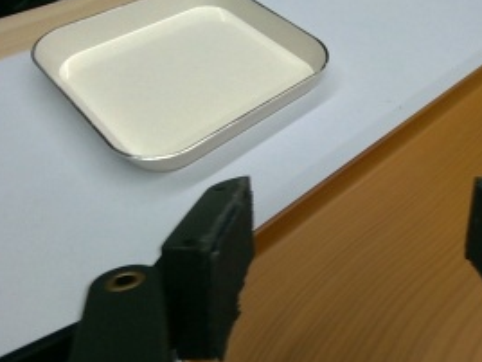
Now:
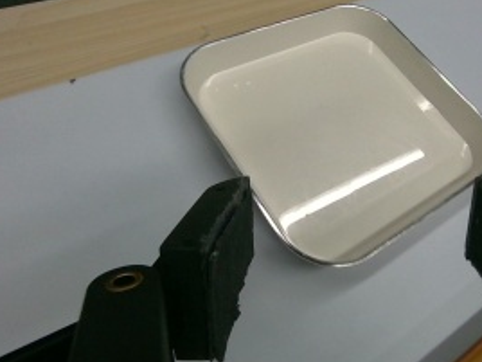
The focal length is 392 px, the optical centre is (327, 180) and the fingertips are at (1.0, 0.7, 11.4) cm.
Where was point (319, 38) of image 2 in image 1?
[175, 15]
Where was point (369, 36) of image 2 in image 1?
[222, 6]
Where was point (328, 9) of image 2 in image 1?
out of view
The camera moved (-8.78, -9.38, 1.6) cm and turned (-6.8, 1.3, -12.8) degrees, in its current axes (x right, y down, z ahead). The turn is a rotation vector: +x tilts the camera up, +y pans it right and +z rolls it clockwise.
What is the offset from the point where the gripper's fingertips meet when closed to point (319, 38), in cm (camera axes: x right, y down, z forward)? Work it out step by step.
Match in image 1: (175, 15)
Lens distortion: small
With the camera's turn undone = (175, 15) rotated by (6.8, -1.3, 12.8) degrees = (203, -78)
Parallax in x = 203 - 319 = -116 px
Pixels from centre = 203 - 327 = -124 px
Depth = (focal length × move right - pixels from centre × move ahead) / parallax = (392 × (-8.78) - (-124) × 1.6) / (-116) = (-3441.76 - (-198.4)) / (-116) = -3243.36 / (-116) = 28.0 cm
Right of the camera = (x - centre x) × depth / focal length = (319 - 327) × 28.0 / 392 = -0.6 cm
Down from the camera = (y - centre y) × depth / focal length = (38 - 180) × 28.0 / 392 = -10.1 cm
Offset = (right, down, depth) - fingertips = (-0.6, -10.1, 28.0) - (1.0, 0.7, 11.4) = (-1.6, -10.8, 16.6) cm
Is that point where the fingertips would close? no
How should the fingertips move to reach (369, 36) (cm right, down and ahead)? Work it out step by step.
Match in image 1: (222, 6)
Lens distortion: small
With the camera's turn undone = (222, 6) rotated by (6.8, -1.3, 12.8) degrees = (255, -76)
Parallax in x = 255 - 369 = -114 px
Pixels from centre = 255 - 327 = -72 px
Depth = (focal length × move right - pixels from centre × move ahead) / parallax = (392 × (-8.78) - (-72) × 1.6) / (-114) = (-3441.76 - (-115.2)) / (-114) = -3326.56 / (-114) = 29.2 cm
Right of the camera = (x - centre x) × depth / focal length = (369 - 327) × 29.2 / 392 = 3.1 cm
Down from the camera = (y - centre y) × depth / focal length = (36 - 180) × 29.2 / 392 = -10.7 cm
Offset = (right, down, depth) - fingertips = (3.1, -10.7, 29.2) - (1.0, 0.7, 11.4) = (2.1, -11.4, 17.8) cm
Is that point where the fingertips would close? no
